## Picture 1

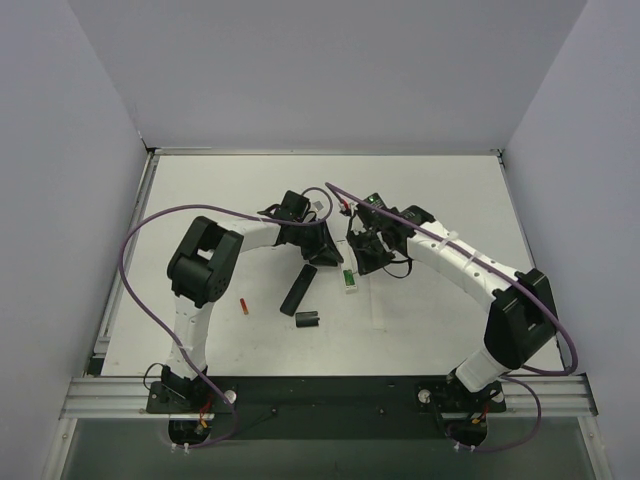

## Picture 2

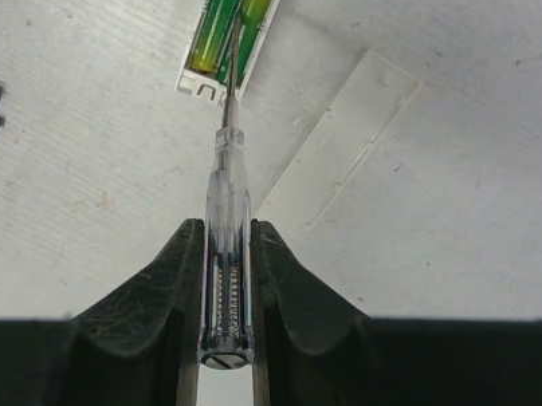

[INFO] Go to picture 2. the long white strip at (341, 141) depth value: 247 millimetres
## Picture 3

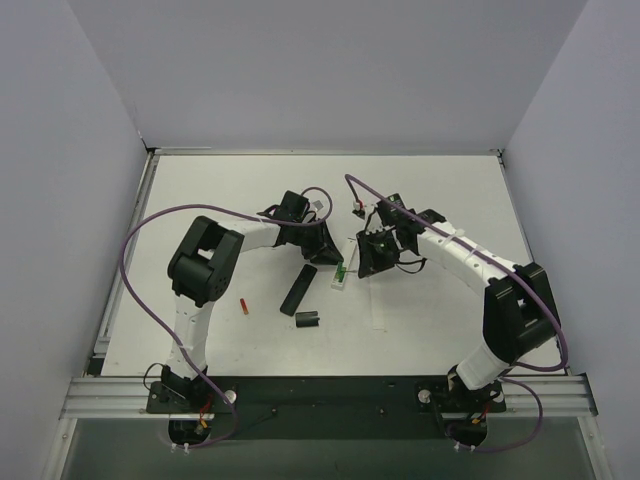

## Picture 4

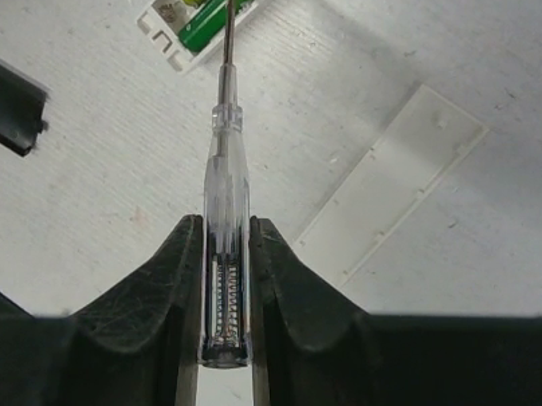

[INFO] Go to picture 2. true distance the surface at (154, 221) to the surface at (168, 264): 179 millimetres
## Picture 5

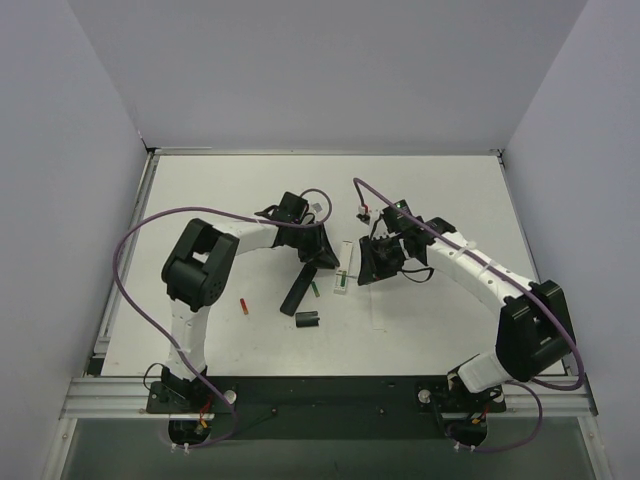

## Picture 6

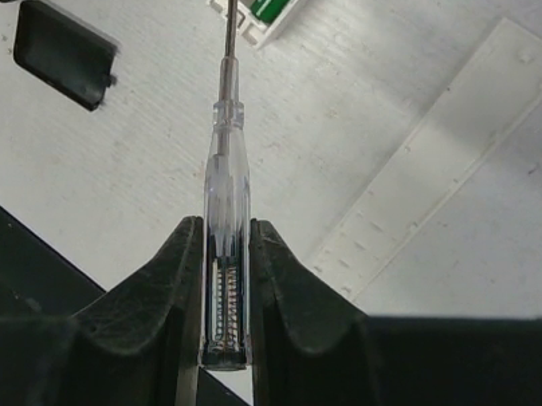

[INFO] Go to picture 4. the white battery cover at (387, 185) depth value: 216 millimetres
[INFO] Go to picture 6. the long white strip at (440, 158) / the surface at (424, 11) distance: 59 millimetres
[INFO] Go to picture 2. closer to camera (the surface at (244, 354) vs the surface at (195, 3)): the surface at (244, 354)
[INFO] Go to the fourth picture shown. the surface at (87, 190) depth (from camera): 269 millimetres
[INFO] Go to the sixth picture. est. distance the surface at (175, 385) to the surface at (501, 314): 213 millimetres
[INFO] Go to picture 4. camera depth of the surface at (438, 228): 220 millimetres
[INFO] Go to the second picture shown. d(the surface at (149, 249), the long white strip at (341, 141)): 120 millimetres
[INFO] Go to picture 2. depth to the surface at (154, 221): 278 millimetres
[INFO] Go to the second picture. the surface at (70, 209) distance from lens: 277 millimetres
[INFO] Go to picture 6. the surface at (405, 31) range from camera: 201 millimetres
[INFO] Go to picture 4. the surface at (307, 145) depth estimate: 219 millimetres
